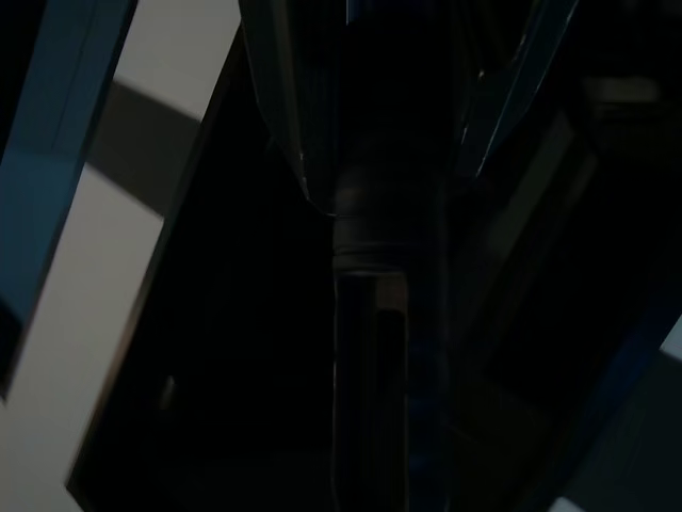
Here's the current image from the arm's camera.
Operator: I want to know how far the spot at (463, 98) is from the camera. In mm, please. Return JSON.
Robot: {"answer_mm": 69}
Operator: Between the dustpan handle at (368, 268) and the spot at (456, 101), how far is it? In mm, please. Return JSON.
Robot: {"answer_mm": 32}
Operator: The dustpan handle at (368, 268) is less than 100 mm from camera, true? Return JSON.
Robot: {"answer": true}
Operator: Work out how far the spot at (471, 124) is from the spot at (437, 364). In mm, please. Return JSON.
Robot: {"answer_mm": 39}
Operator: what is distance of the spot at (371, 236) to the camera
In mm, please. Return JSON.
Robot: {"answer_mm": 66}
Operator: I'm wondering how far the spot at (371, 236) is from the spot at (264, 94). In mm, please. Return JSON.
Robot: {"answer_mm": 28}
